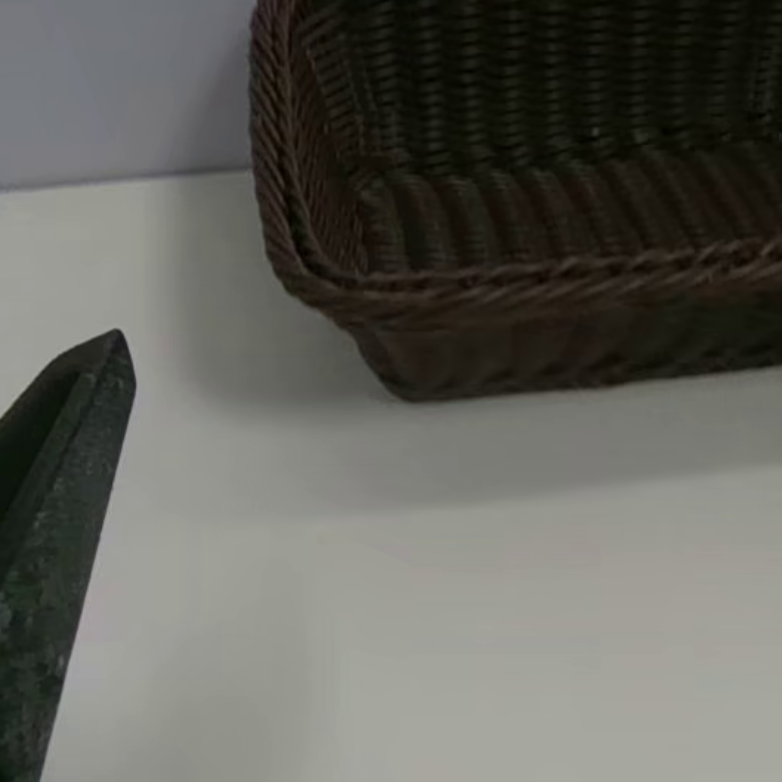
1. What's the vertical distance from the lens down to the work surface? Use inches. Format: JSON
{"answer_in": 12.3}
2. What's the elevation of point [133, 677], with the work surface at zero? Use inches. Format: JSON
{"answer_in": 0.0}
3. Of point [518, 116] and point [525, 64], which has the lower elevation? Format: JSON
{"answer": "point [518, 116]"}
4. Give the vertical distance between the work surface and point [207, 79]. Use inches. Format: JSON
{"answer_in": 2.1}
